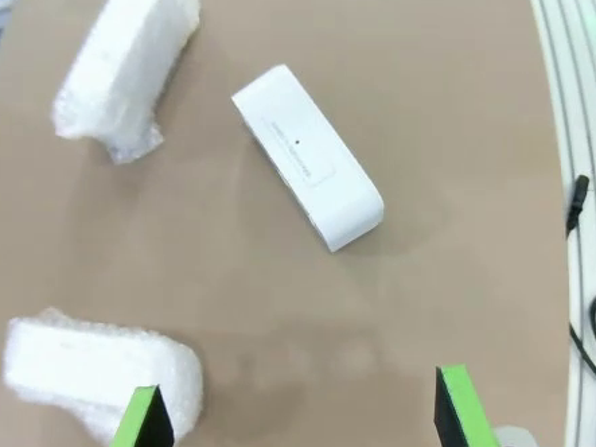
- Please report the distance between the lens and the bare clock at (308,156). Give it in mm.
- 330 mm
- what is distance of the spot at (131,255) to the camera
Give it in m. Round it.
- 0.40 m
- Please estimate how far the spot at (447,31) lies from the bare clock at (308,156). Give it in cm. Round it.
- 21 cm
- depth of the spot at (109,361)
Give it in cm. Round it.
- 30 cm
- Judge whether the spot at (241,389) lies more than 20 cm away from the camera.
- yes
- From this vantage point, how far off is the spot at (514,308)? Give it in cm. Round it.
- 36 cm
